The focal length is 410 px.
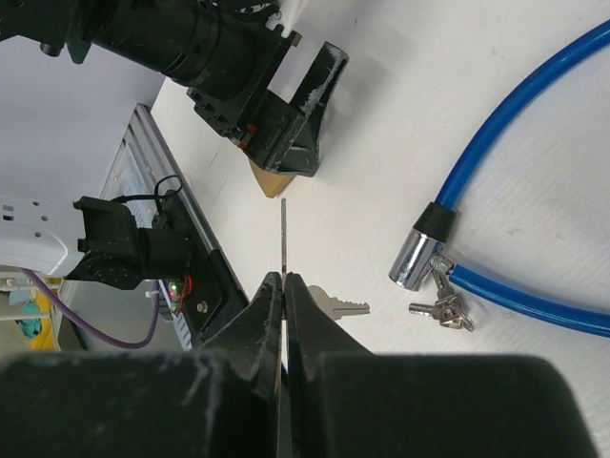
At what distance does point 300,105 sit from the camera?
299 mm

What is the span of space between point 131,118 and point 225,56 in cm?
49.7

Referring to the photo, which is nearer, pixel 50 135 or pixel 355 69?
pixel 355 69

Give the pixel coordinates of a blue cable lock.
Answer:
[499,116]

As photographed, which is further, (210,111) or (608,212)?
(210,111)

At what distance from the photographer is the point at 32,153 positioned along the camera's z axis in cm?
64.7

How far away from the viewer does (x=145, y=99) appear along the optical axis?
68.4cm

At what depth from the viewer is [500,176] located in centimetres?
26.9

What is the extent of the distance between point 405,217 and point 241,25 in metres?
0.18

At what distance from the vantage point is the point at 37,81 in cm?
58.2

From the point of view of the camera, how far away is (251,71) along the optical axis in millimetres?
289

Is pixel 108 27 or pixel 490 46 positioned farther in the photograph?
pixel 490 46

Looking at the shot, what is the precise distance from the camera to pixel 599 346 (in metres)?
0.23

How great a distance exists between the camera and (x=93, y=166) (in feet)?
2.37

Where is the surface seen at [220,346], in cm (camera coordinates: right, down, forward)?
(-1.7, 2.3, 8.1)

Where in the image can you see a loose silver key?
(340,305)

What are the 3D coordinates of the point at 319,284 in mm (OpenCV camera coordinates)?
(13, 50, 369)

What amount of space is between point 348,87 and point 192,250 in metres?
0.27

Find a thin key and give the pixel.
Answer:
[283,234]

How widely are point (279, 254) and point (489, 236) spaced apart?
0.656 ft
